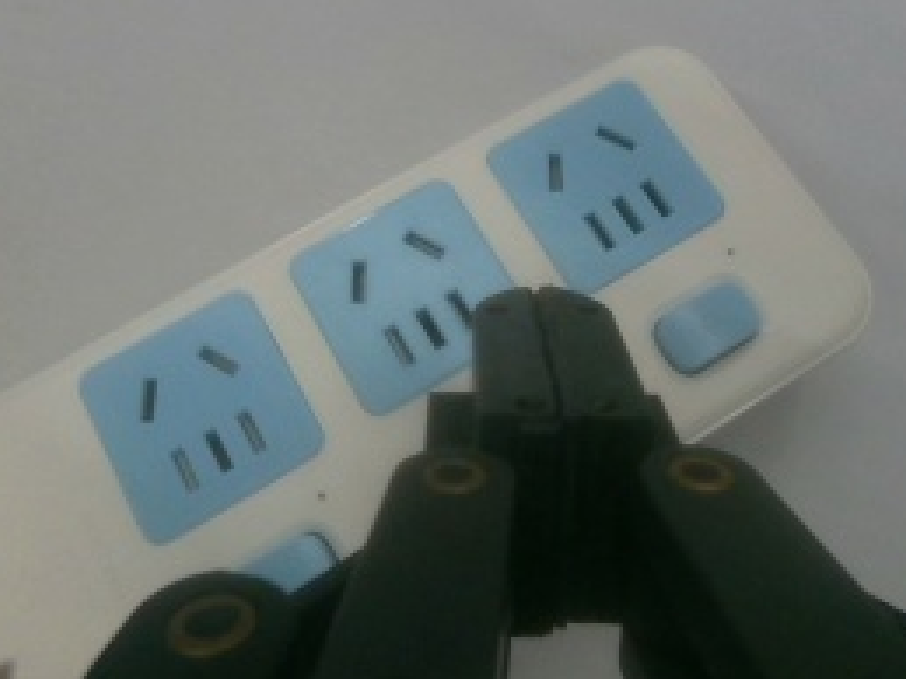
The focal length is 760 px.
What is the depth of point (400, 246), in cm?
13.9
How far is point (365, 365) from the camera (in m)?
0.133
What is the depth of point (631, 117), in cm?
14.6
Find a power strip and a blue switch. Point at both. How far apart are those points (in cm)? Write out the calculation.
Power strip: pixel (194, 453), depth: about 12.9 cm
Blue switch: pixel (711, 323), depth: about 13.3 cm
Gap in the image plane: about 9.2 cm
Depth gap = 13.3 - 12.9 = 0.4 cm
Straight-line distance = sqrt(gap in the image plane^2 + depth gap^2) = sqrt(9.2^2 + 0.4^2) = 9.2 cm
